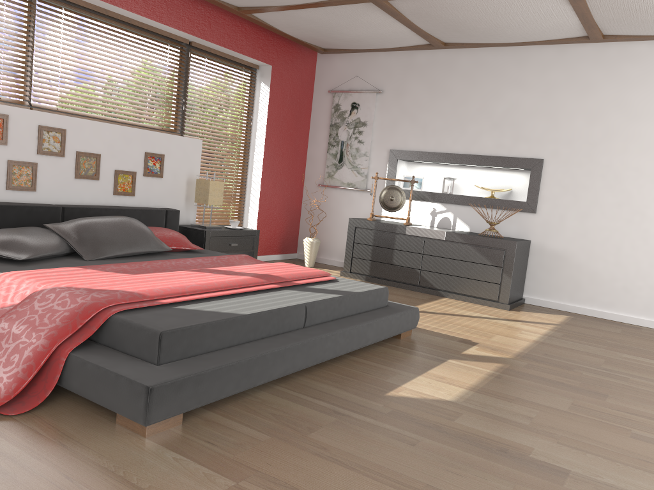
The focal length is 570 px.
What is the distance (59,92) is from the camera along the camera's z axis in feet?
14.2

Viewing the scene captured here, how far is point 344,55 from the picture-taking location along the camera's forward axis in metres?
6.42

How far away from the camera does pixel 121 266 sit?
3.11 metres

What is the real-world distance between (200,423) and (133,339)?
1.33 feet

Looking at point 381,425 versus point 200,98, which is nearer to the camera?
point 381,425

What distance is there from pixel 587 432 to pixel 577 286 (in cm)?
307

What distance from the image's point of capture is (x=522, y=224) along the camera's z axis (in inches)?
213

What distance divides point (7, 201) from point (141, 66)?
1.72m

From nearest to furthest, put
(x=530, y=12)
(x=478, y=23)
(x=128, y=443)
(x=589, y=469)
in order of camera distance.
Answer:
1. (x=128, y=443)
2. (x=589, y=469)
3. (x=530, y=12)
4. (x=478, y=23)

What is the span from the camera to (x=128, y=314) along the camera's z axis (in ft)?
7.42

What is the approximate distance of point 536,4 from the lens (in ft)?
13.3

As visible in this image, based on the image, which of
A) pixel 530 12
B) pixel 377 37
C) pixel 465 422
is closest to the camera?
pixel 465 422

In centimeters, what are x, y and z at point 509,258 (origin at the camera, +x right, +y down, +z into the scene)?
(159, 11, 492)

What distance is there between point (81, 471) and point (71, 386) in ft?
1.65

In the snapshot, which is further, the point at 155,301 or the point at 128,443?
the point at 155,301

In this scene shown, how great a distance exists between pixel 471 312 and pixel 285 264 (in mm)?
1763

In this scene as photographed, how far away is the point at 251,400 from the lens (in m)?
2.32

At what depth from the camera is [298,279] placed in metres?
3.35

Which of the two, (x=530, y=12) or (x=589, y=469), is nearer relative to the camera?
(x=589, y=469)

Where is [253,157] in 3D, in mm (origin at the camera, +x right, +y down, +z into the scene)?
(-794, -953, 6149)

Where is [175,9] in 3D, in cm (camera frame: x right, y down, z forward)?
(-129, -202, 484)

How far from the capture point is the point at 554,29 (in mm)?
4558

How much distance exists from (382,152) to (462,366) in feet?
11.5
